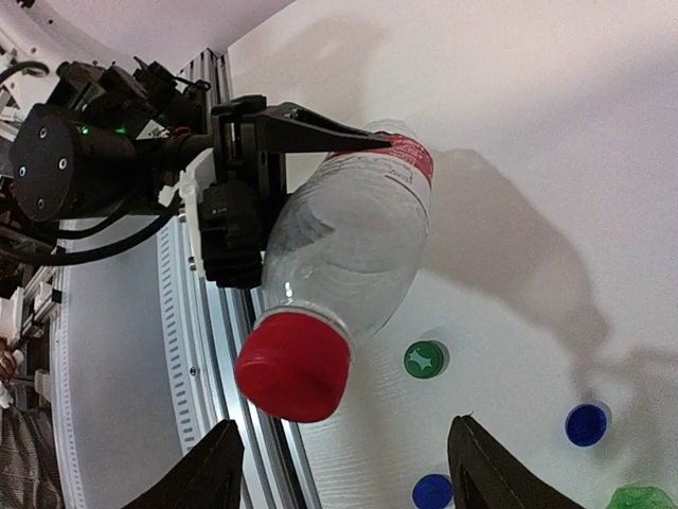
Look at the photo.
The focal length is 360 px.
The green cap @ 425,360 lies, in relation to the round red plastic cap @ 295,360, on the right side of it in the image.
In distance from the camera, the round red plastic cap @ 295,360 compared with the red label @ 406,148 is closer.
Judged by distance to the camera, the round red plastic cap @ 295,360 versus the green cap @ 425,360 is closer.
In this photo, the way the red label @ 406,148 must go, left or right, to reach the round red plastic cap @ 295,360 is left.
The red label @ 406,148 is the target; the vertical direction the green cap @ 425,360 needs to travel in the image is up.
